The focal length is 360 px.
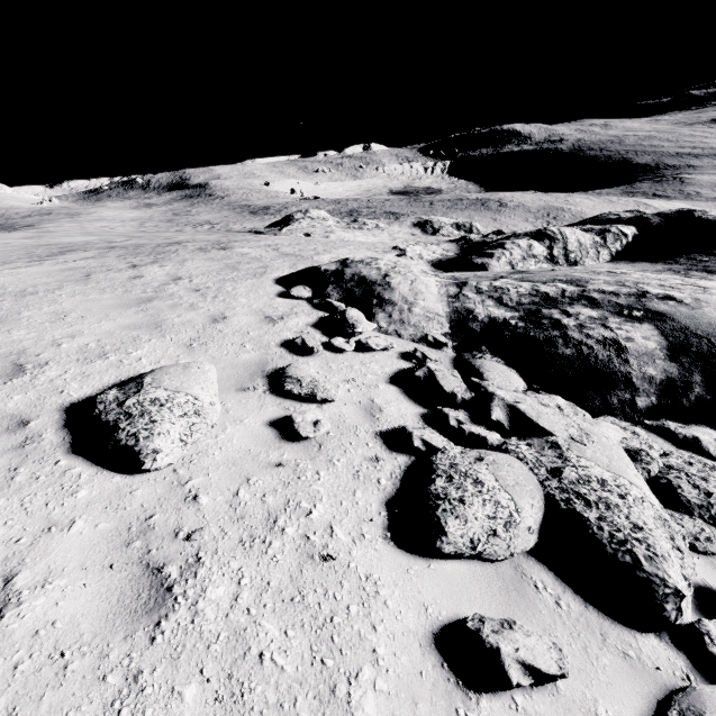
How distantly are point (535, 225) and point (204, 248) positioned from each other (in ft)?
121

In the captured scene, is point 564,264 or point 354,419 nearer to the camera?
point 354,419

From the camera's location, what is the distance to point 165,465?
3728 millimetres

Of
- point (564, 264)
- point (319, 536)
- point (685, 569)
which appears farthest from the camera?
point (564, 264)

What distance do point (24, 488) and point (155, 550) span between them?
4.91 feet

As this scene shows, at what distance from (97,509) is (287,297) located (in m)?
7.15

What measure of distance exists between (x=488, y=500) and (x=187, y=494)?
3.06m

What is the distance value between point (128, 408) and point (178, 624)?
96.5 inches

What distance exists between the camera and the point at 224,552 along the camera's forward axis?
10.1 feet

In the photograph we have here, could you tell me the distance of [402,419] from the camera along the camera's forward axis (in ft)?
17.5

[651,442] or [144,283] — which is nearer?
[651,442]

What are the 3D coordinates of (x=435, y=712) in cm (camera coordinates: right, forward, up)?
(51, 237, -233)

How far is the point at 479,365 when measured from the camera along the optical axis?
7172 mm

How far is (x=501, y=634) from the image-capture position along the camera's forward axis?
2.70 meters

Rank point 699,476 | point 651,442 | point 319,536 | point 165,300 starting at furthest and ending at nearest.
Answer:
point 165,300, point 651,442, point 699,476, point 319,536

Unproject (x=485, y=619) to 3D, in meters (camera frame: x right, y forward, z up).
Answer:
(0.99, 2.80, -2.03)

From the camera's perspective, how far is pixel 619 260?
19750mm

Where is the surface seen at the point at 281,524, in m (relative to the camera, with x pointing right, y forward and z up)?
(-0.73, 3.42, -1.58)

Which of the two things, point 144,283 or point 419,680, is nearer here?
point 419,680

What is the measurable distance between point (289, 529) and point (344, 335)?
480cm

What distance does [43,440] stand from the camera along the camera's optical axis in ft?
12.8

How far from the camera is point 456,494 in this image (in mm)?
3763

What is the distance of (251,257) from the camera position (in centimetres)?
1443
